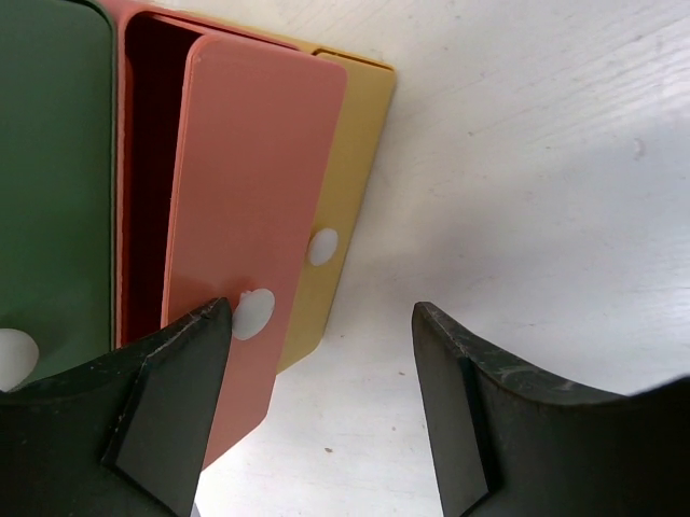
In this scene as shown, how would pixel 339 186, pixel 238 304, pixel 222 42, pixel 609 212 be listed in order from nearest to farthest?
pixel 222 42
pixel 238 304
pixel 609 212
pixel 339 186

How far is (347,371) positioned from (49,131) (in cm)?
23.1

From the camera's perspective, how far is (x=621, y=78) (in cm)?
16.5

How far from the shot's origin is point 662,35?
0.510 ft

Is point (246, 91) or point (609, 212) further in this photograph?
point (609, 212)

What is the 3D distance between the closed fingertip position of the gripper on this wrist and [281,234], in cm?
3.4

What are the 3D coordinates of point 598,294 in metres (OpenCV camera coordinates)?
(0.118, 0.014, 0.189)

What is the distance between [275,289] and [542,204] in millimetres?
127

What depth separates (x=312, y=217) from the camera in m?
0.17

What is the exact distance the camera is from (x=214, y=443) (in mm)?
187

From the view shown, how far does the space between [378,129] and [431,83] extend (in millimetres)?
35

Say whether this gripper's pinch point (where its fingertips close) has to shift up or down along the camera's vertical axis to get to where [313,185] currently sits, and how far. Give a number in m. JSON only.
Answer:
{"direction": "up", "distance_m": 0.047}

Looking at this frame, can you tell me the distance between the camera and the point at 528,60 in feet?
0.60

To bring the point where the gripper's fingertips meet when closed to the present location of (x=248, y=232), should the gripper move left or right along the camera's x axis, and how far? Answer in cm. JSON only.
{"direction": "left", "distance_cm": 2.5}

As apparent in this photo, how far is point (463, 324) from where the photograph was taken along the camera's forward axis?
232 millimetres

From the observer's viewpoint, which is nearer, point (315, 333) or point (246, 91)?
point (246, 91)

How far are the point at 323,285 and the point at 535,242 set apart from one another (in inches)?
4.69

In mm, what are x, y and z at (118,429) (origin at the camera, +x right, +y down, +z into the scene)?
(-39, 30, 75)

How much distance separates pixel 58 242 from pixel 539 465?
0.13m

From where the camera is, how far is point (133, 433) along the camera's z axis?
8.0 cm

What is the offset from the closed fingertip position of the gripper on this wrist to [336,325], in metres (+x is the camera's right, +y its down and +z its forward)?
(0.005, 0.026, 0.138)

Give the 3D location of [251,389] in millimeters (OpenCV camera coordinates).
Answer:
(-41, 61, 202)

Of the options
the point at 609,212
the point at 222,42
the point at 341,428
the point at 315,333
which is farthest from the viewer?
the point at 341,428

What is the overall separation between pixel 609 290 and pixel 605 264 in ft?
0.04

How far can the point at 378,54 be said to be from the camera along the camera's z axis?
0.22 m

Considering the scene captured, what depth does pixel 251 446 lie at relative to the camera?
1.270 feet
